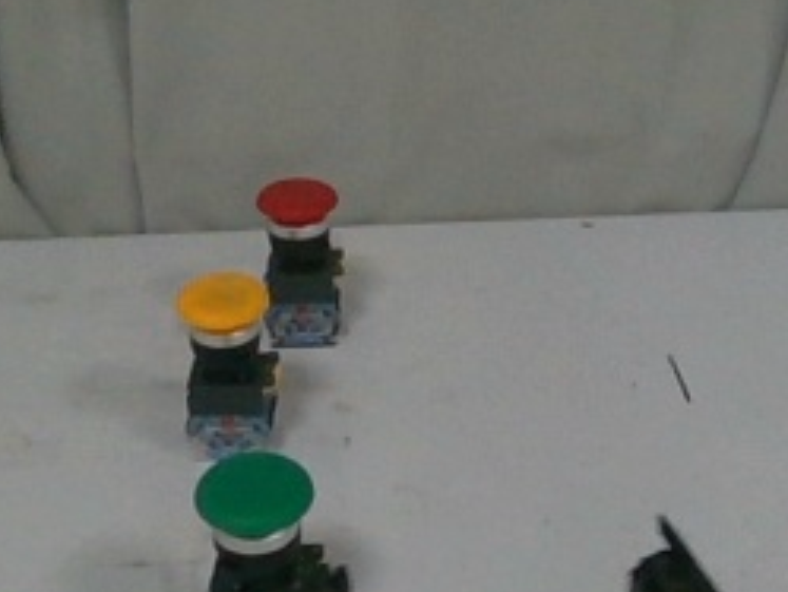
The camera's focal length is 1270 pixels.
(1) what is distance of the yellow button seen at (219, 302) to the camera
Give it in cm. Answer in a sentence.
Solution: It's roughly 51.0 centimetres from the lens.
(2) i wonder if the green button seen at (254, 492) is wider than 7 centimetres
Solution: No
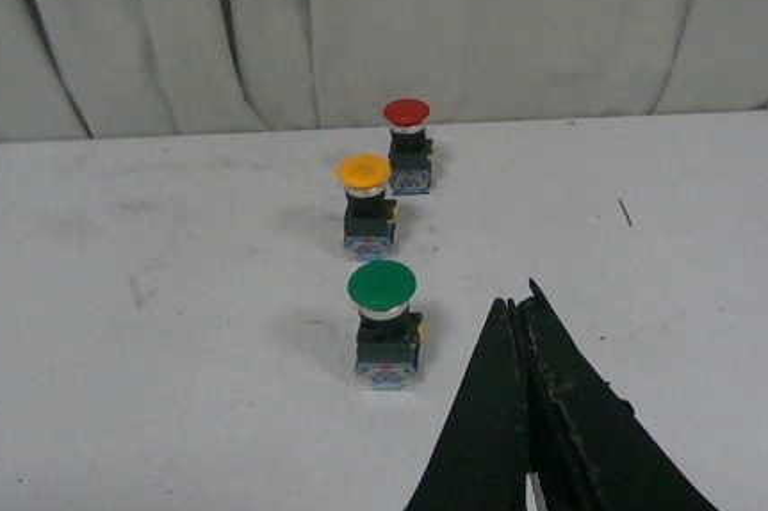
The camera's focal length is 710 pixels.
(3) what is distance of the yellow button seen at (364, 171) to the camera
Give it in cm. Answer in a sentence.
Solution: It's roughly 50.0 centimetres from the lens.
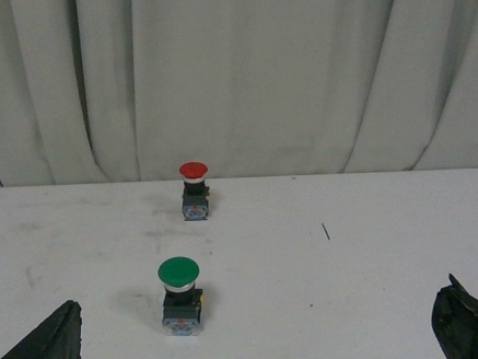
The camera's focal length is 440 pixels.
(4) what is distance of the green button to the camera
Give it in cm. Answer in a sentence.
Solution: It's roughly 40.0 centimetres from the lens.
